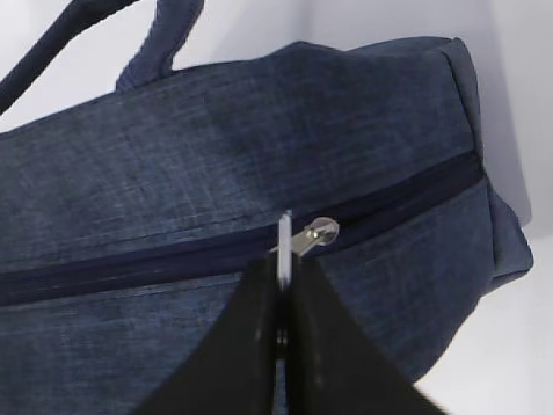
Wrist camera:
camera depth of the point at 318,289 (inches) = 4.0
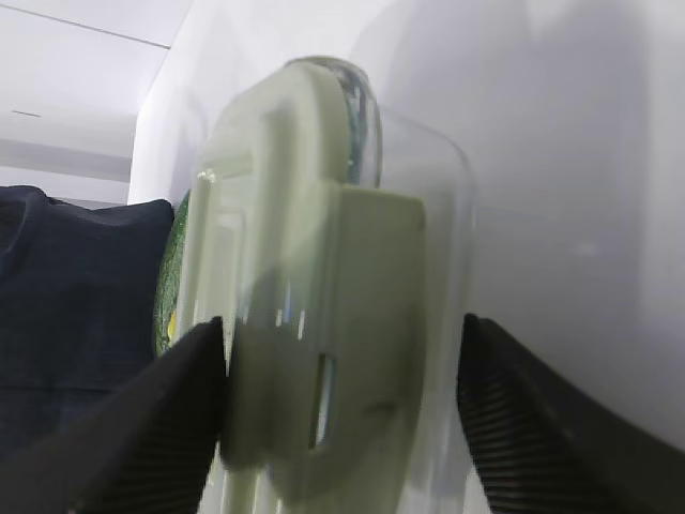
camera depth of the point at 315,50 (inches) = 10.1
